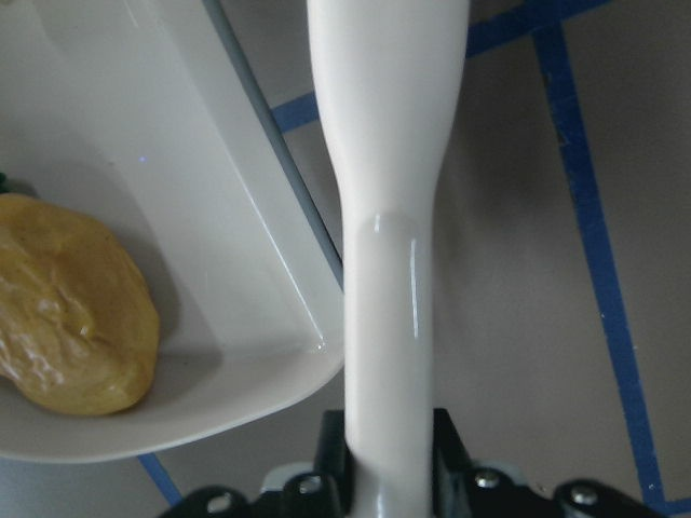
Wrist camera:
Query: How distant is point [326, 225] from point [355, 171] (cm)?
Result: 7.7
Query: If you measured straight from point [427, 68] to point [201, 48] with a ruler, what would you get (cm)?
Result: 9.8
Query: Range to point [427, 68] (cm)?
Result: 12.1
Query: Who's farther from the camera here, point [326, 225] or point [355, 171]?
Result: point [326, 225]
